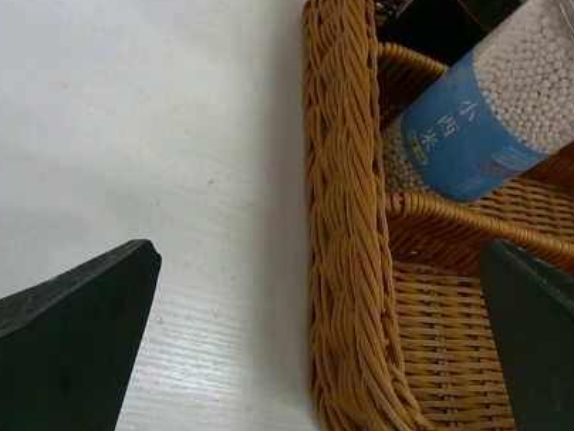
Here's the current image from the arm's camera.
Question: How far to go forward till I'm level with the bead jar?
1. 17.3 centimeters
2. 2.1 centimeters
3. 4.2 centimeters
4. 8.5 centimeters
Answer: 4. 8.5 centimeters

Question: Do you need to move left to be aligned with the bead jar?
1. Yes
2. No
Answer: 2. No

